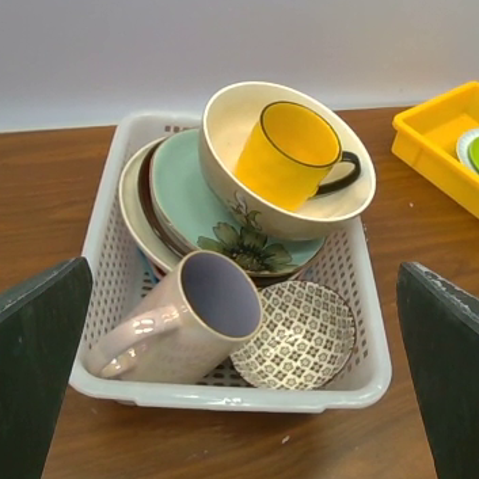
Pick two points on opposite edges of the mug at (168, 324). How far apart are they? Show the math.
Actual span: about 7.8 cm
Endpoints: (144, 299), (211, 368)
Span in the image = sqrt((211 - 144)^2 + (368 - 299)^2) = 96 px
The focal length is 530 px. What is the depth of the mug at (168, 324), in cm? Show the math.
Distance from the camera = focal length * actual span / span in the image = 530 * 7.8 / 96 = 43.1 cm
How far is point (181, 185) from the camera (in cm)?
53.4
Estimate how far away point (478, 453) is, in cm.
9.2
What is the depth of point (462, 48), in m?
0.94
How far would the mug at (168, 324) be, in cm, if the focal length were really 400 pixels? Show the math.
Distance from the camera = focal length * actual span / span in the image = 400 * 7.8 / 96 = 32.5 cm
